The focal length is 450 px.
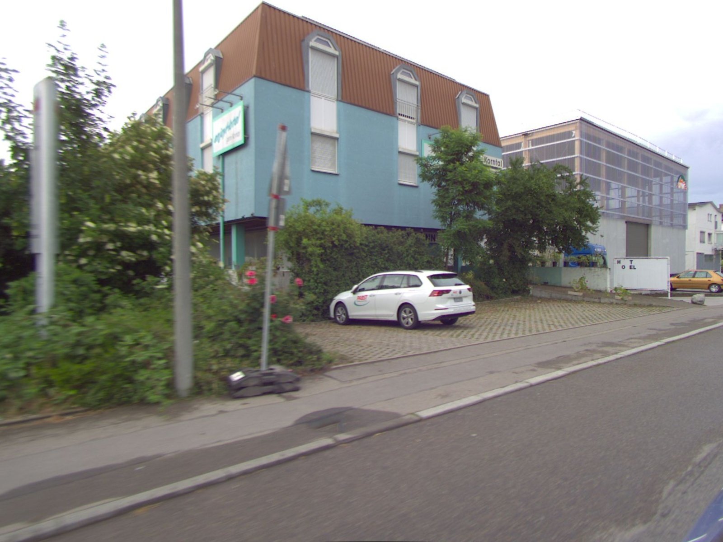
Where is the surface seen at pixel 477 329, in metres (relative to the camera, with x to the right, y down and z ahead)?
(2.72, 1.32, 10.35)

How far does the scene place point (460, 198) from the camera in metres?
17.1

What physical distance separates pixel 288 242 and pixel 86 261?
6.50 m

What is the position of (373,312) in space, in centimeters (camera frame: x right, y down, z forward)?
(34, 106, 1198)

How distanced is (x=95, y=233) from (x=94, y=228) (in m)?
0.14

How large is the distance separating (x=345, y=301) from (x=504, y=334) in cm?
487

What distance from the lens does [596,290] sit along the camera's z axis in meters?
20.7

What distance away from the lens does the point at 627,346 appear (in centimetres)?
835

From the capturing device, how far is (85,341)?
4926mm

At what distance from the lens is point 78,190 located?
8.22m

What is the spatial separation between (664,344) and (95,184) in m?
11.5

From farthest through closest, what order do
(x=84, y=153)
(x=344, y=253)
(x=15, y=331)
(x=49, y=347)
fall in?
(x=344, y=253) > (x=84, y=153) > (x=15, y=331) > (x=49, y=347)

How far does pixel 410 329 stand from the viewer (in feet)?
35.6

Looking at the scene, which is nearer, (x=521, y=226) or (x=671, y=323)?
(x=671, y=323)

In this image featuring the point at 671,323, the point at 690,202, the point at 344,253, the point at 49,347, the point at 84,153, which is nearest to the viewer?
the point at 49,347

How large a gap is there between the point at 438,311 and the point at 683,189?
5217 centimetres

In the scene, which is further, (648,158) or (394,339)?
(648,158)

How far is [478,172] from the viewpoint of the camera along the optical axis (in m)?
15.9

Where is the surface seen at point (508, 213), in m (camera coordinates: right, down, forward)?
(6.25, -2.35, 18.79)

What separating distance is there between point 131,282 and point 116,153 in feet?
14.3

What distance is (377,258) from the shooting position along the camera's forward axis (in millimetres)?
15456

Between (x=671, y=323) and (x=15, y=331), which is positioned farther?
(x=671, y=323)

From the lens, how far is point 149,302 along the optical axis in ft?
26.7
